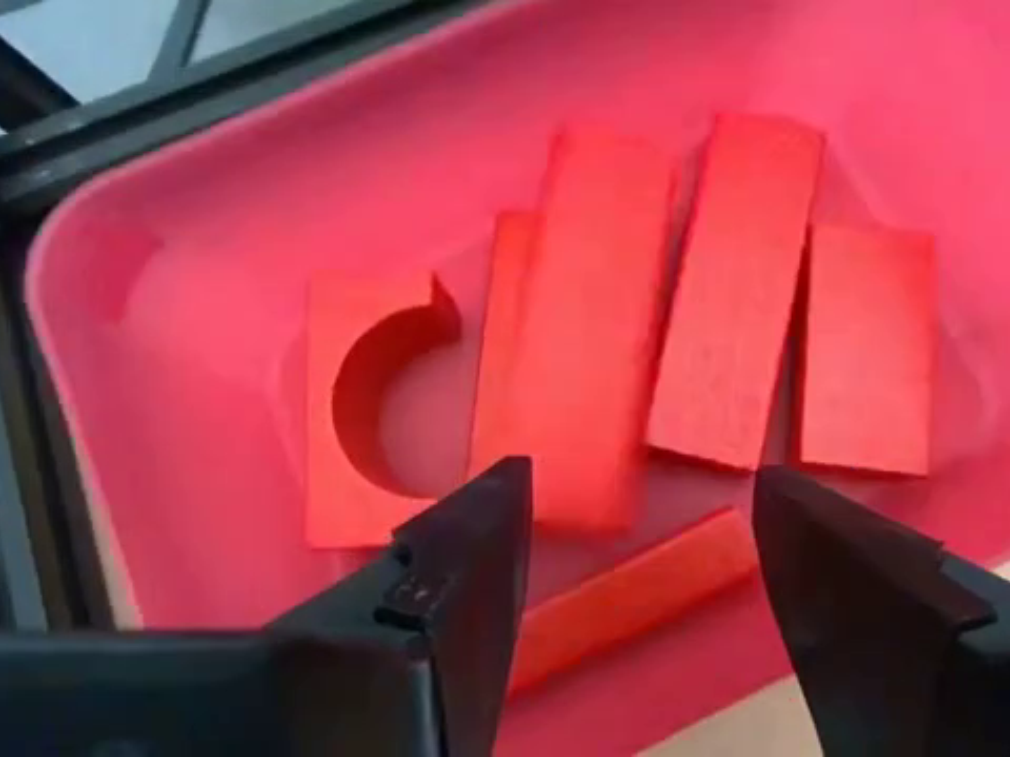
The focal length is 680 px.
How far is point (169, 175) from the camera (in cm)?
13.0
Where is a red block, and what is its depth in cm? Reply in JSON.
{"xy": [760, 169], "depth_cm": 14.2}
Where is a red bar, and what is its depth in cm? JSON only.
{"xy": [634, 598], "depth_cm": 14.5}
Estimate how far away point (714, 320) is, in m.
0.135
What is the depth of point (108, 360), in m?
0.127
